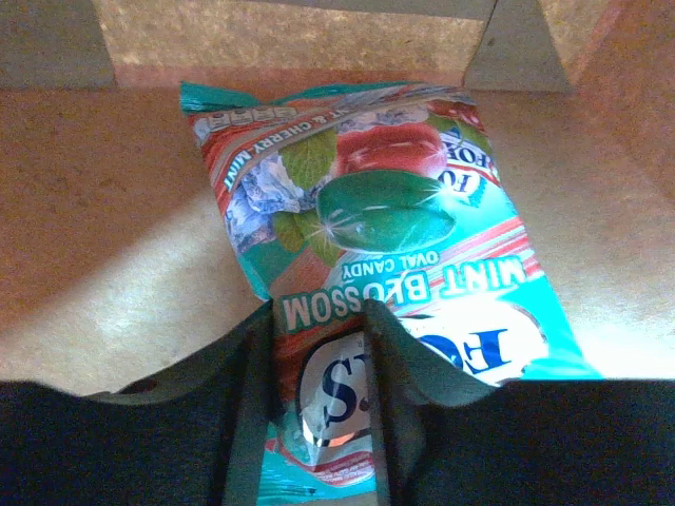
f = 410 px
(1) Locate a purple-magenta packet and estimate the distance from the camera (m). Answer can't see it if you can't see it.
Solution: can't see it
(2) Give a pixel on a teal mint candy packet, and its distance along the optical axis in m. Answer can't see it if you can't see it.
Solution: 386,201, 0.14 metres
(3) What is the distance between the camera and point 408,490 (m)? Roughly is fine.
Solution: 0.07 metres
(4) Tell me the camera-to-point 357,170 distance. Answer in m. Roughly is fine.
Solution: 0.14 metres
